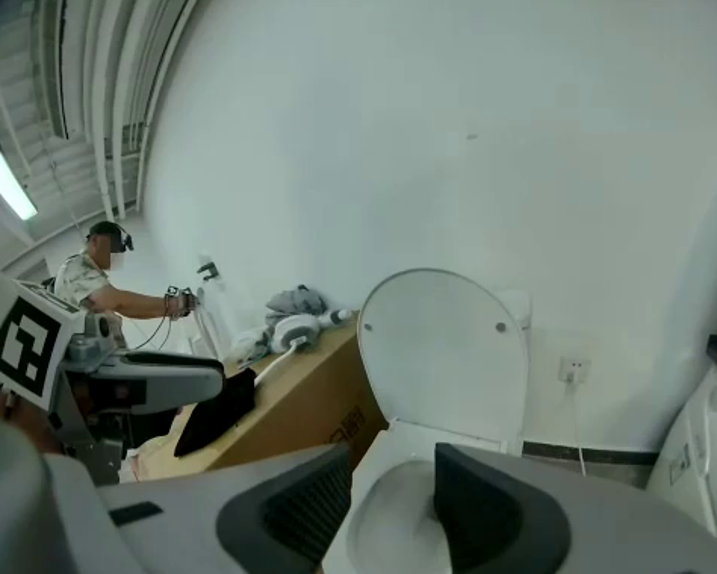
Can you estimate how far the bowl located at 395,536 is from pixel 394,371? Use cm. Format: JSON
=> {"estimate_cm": 44.6}
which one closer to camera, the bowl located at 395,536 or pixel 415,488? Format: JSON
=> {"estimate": "bowl located at 395,536"}
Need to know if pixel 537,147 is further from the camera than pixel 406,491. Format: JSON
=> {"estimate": false}
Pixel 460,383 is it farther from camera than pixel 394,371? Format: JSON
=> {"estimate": false}
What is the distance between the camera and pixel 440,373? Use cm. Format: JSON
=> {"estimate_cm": 40.8}
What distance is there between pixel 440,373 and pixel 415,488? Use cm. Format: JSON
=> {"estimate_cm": 38.4}
